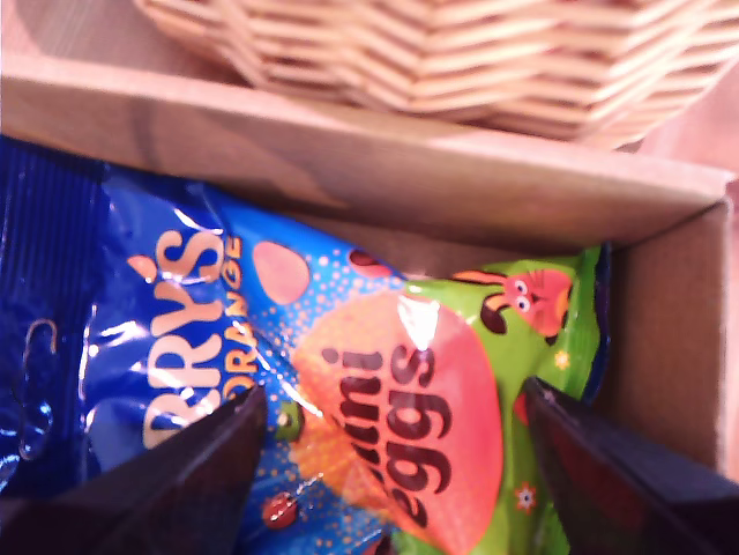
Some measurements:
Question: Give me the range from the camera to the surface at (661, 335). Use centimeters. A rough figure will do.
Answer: about 11 centimeters

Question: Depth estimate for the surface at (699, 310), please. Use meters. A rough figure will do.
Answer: about 0.10 meters

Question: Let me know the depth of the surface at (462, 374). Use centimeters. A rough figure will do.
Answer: about 11 centimeters

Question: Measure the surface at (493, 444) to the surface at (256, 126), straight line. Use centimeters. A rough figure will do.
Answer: about 8 centimeters

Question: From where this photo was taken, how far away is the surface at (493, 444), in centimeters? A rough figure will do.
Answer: about 11 centimeters

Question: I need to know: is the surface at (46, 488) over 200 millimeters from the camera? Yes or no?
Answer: no

